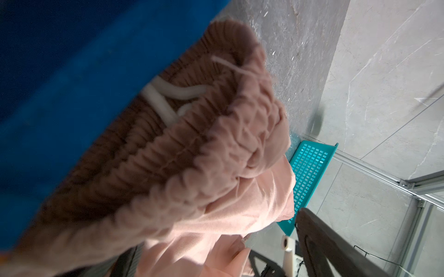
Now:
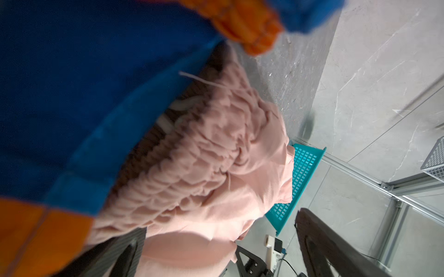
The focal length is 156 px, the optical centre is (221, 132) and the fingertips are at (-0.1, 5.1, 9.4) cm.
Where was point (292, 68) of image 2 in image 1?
[300, 50]
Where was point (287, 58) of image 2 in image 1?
[294, 34]
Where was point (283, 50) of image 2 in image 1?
[288, 22]
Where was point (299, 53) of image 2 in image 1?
[307, 31]
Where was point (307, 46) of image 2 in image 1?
[316, 24]
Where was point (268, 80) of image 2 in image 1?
[271, 60]
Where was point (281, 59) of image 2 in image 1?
[286, 34]
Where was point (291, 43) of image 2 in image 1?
[298, 15]
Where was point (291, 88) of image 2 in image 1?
[298, 74]
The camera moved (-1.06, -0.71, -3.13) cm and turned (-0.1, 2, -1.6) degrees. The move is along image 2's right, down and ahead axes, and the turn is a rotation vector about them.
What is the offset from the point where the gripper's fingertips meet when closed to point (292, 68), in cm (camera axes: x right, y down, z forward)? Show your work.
Same point in image 1: (300, 50)
Lens distortion: small
Corrected for the turn = (300, 50) rotated by (0.1, -2, 1.6) degrees = (296, 53)
Disparity in y = 53 − 68 = -15 px
Pixels from centre = 53 − 132 = -79 px
Depth = (focal length × move down − pixels from centre × move ahead) ÷ disparity = (156 × (-0.71) − (-79) × (-3.13)) ÷ (-15) = (-110.76 − 247.27) ÷ (-15) = -358.03 ÷ (-15) = 23.9 cm
Right of the camera ≈ 11.0 cm
Down from the camera ≈ -9.2 cm
From the fingertips = (right, down, depth) − fingertips = (11.0, -9.2, 23.9) − (-0.1, 5.1, 9.4) = (11.1, -14.3, 14.5) cm
Between the fingers? no
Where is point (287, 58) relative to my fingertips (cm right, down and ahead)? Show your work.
Same point in image 1: (294, 34)
Lens distortion: small
Corrected for the turn = (294, 34) rotated by (0.1, -2, 1.6) degrees = (290, 37)
Disparity in y = 37 − 58 = -21 px
Pixels from centre = 37 − 132 = -95 px
Depth = (focal length × move down − pixels from centre × move ahead) ÷ disparity = (156 × (-0.71) − (-95) × (-3.13)) ÷ (-21) = (-110.76 − 297.35) ÷ (-21) = -408.11 ÷ (-21) = 19.4 cm
Right of the camera ≈ 8.3 cm
Down from the camera ≈ -8.7 cm
From the fingertips = (right, down, depth) − fingertips = (8.3, -8.7, 19.4) − (-0.1, 5.1, 9.4) = (8.4, -13.8, 10.0) cm
Between the fingers? no
